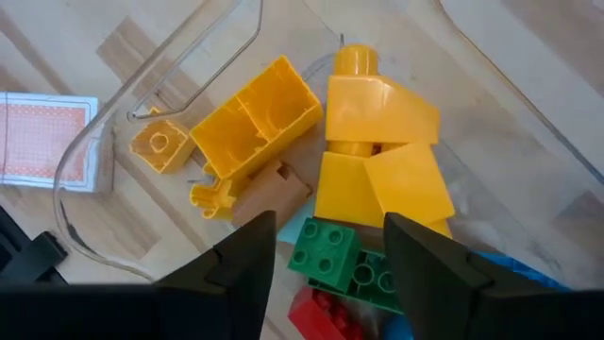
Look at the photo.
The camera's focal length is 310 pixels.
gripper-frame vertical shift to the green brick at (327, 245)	down: 4.7 cm
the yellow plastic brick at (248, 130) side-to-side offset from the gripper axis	left: 4.2 cm
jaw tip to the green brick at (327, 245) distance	7.3 cm
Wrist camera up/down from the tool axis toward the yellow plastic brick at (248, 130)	up
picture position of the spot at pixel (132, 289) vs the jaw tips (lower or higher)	lower
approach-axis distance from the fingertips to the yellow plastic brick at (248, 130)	8.1 cm
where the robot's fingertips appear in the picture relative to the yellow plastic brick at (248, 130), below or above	below
